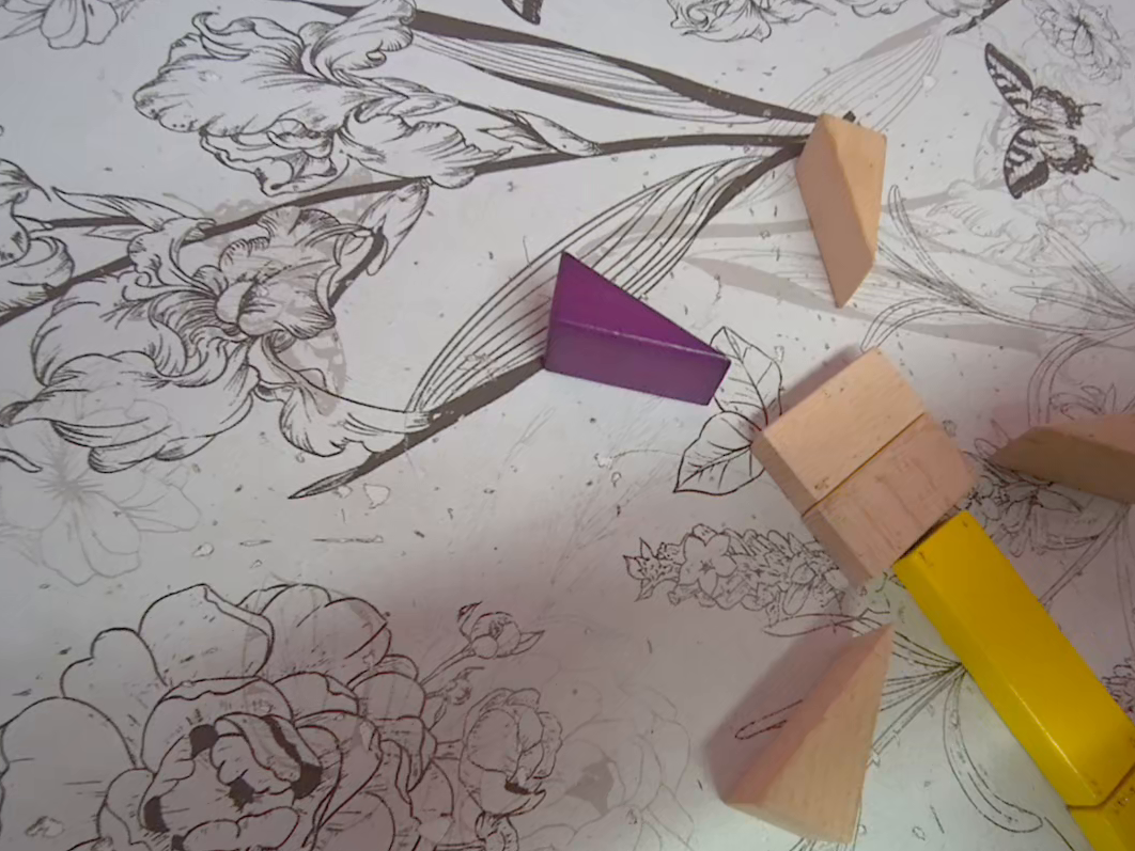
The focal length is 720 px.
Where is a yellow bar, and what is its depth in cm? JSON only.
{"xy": [1010, 642], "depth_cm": 23.5}
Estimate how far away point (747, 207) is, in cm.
29.2
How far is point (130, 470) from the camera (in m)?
0.21
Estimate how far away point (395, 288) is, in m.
0.24
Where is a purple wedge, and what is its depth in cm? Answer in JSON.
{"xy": [625, 335], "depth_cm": 22.4}
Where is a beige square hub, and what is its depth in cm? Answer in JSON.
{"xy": [864, 459], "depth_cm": 24.7}
